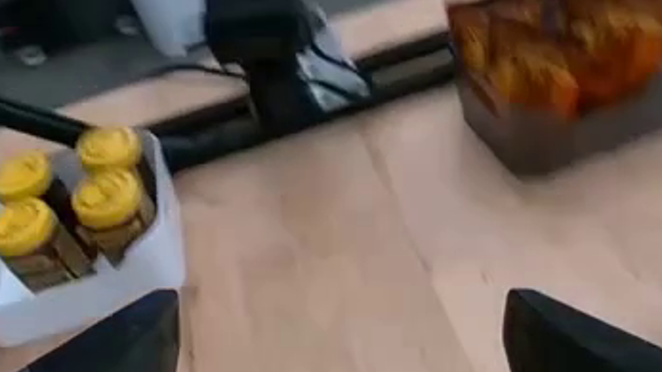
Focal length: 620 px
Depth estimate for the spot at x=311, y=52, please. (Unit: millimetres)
649 mm
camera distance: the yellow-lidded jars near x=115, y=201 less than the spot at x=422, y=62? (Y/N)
Y
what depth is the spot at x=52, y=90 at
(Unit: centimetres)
231 cm
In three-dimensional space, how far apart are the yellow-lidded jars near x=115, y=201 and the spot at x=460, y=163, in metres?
0.29 m
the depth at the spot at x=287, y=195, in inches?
22 in
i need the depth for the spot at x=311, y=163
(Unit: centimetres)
59 cm
